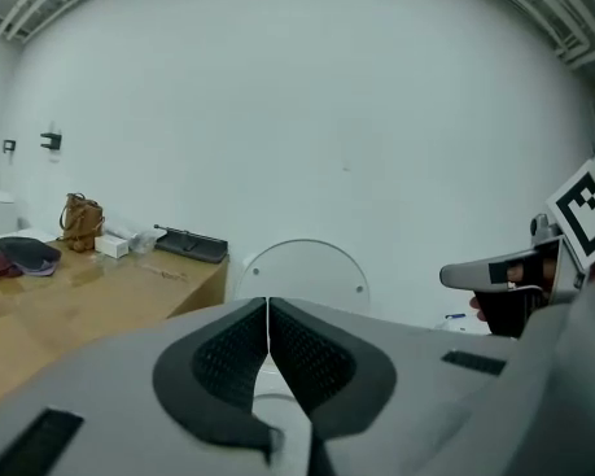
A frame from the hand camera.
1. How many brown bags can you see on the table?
Just one.
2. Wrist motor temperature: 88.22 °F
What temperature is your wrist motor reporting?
My wrist motor is reporting 88.22 °F.
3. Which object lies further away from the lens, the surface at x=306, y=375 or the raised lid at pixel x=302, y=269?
The raised lid at pixel x=302, y=269.
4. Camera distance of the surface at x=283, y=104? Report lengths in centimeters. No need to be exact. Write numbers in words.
Sixty-one centimetres.
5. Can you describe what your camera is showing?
Past your gripper's dark fingers there is a white toilet with its lid up against a plain pale wall, with a wooden table holding a few items on the left and a hand holding another gripper device on the right.
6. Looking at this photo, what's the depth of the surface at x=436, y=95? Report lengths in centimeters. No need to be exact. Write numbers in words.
Sixty-two centimetres.
